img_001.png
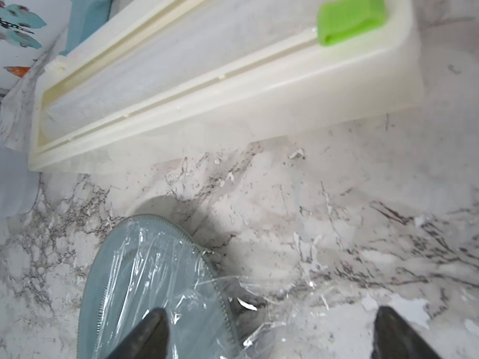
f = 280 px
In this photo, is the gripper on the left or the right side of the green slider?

Left

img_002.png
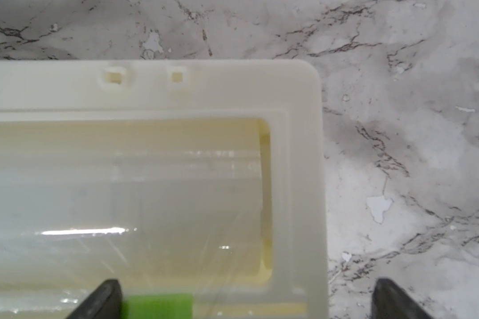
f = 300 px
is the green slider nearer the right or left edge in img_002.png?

Left

